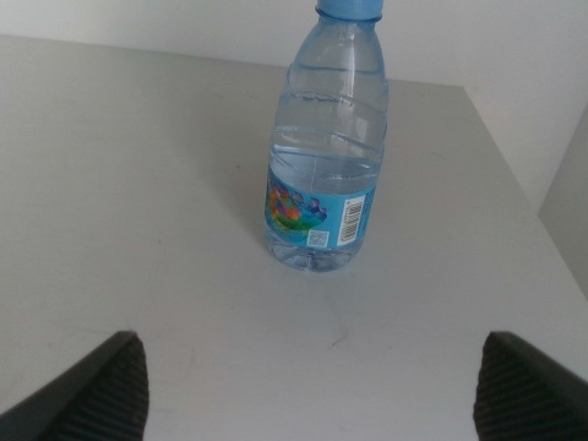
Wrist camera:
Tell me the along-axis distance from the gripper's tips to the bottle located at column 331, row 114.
Around 18.4 cm
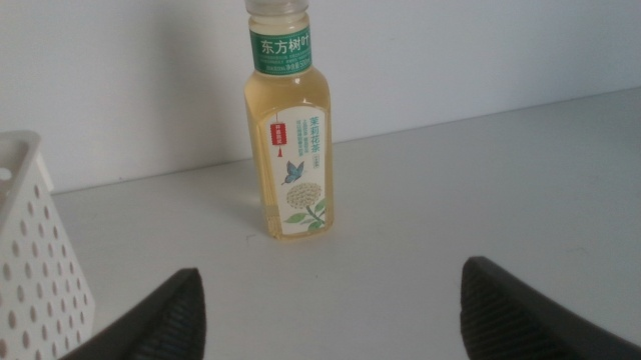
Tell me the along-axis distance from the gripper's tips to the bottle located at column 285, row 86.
Around 21.6 cm
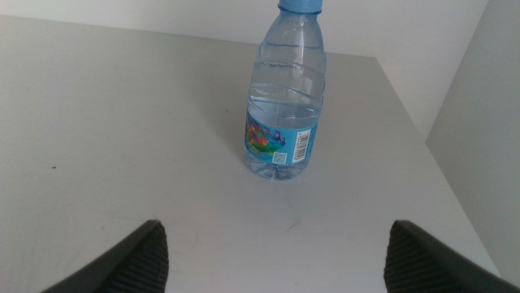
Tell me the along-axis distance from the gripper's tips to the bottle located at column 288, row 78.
Around 18.6 cm
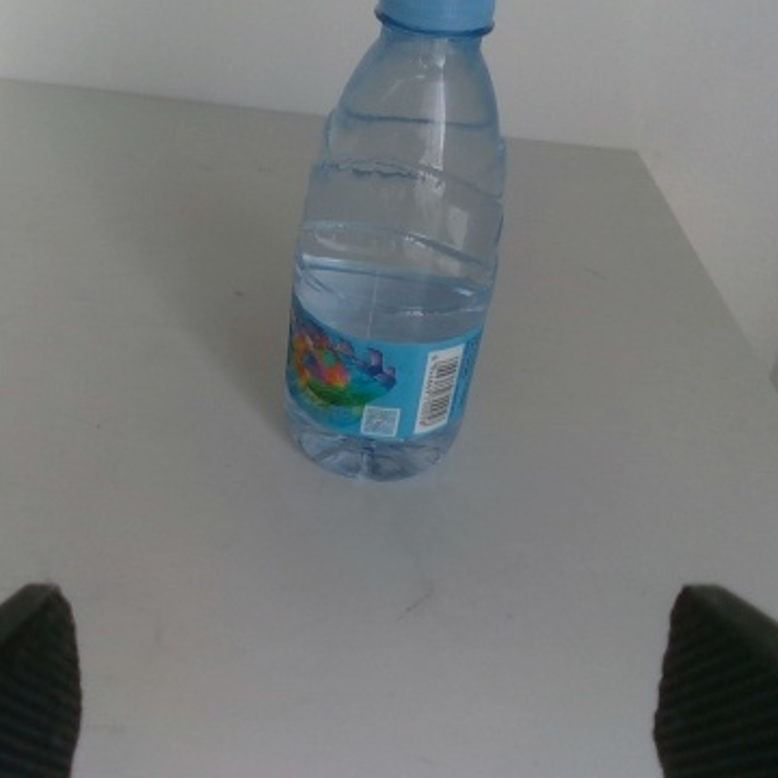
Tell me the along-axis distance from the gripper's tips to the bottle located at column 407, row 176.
Around 18.2 cm
